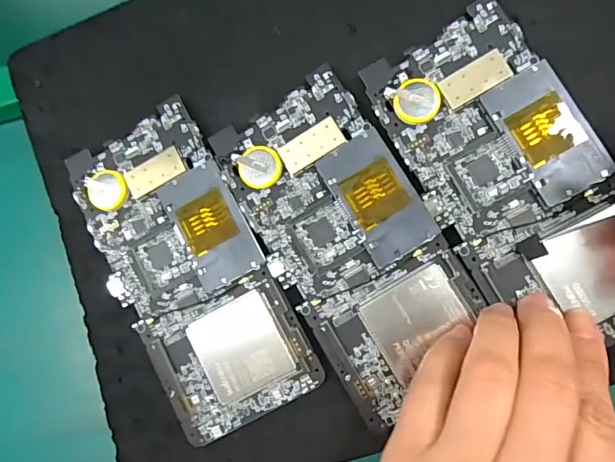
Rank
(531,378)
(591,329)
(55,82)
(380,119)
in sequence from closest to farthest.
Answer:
(531,378)
(591,329)
(380,119)
(55,82)

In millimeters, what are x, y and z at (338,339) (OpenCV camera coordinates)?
(14, 49, 207)

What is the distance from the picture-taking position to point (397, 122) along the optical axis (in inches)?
8.22

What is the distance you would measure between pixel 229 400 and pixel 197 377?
0.019 m

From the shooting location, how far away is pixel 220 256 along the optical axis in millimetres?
215

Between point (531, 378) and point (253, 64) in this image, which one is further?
point (253, 64)

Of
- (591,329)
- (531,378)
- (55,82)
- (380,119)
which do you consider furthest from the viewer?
(55,82)

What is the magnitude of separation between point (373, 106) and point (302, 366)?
0.409 feet

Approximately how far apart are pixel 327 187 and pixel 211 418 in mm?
122

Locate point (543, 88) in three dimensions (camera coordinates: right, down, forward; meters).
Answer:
(0.102, -0.062, 0.196)

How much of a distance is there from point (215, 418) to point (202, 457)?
0.020 m

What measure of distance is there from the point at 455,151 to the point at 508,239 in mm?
45

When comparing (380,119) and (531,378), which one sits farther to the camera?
(380,119)

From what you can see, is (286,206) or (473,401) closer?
(473,401)

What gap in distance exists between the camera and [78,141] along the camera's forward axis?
0.234 meters

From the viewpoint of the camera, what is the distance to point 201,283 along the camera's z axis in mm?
216

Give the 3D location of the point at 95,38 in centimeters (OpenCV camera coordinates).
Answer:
(-11.0, -10.0, 23.5)

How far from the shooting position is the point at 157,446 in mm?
223

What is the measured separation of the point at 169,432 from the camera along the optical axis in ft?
0.728

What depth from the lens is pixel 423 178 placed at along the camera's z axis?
206 millimetres

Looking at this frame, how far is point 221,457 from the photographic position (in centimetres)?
21.7

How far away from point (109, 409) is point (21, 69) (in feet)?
0.604

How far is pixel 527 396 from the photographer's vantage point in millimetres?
149
